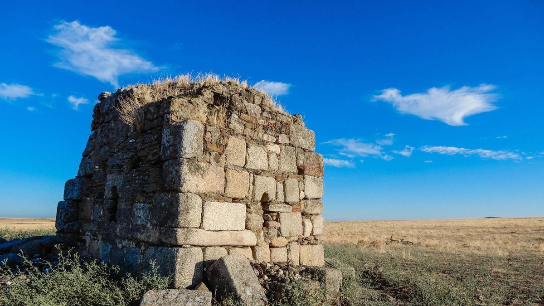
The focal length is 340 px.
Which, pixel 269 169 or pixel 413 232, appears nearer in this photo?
pixel 269 169

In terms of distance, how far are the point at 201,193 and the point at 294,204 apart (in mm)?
2024

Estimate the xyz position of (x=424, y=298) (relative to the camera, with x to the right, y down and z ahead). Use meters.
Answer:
(2.43, 2.32, 5.51)

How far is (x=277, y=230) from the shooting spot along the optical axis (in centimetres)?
587

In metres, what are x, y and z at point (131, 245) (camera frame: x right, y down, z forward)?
(-2.11, 1.39, 5.17)

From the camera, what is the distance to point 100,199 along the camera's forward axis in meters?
6.38

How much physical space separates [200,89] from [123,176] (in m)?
1.93

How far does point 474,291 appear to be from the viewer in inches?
245

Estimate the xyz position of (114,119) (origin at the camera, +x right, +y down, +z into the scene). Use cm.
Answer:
(-304, -65, 668)

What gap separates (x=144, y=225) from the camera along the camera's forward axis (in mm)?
4984

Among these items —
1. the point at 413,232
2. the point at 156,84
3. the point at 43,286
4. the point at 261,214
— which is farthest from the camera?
the point at 413,232

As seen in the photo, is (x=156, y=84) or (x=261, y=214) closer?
(x=261, y=214)

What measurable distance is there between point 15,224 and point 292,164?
39.7 metres

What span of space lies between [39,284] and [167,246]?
158 cm

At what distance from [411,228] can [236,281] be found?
31.1m

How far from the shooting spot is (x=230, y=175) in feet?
17.5

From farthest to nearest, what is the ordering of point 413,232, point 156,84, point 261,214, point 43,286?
1. point 413,232
2. point 156,84
3. point 261,214
4. point 43,286

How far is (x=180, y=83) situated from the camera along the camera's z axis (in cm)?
659

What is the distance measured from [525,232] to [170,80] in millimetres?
28601

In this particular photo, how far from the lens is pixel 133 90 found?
6402 mm

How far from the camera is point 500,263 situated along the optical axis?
32.8 feet

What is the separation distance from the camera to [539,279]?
761 cm

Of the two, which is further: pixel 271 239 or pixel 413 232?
pixel 413 232
